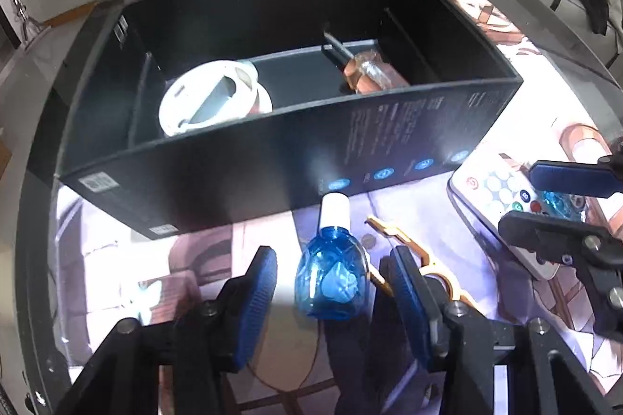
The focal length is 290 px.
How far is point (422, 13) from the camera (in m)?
0.14
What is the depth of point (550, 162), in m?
0.13
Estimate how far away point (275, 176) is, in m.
0.10
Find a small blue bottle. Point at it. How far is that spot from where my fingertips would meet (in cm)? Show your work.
Where the fingertips would meet: pixel (333, 253), depth ≈ 13.1 cm
Small blue bottle: pixel (332, 271), depth ≈ 11.0 cm
Ahead = object depth − fingertip depth = 11.0 − 13.1 = -2.1 cm
Right of the fingertips ≈ -0.1 cm
Down from the fingertips ≈ 0.2 cm
Total distance = √(ahead² + right² + down²) = √((-2.1)² + (-0.1)² + 0.2²) = 2.1 cm
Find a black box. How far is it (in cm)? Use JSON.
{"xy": [326, 137], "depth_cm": 9.3}
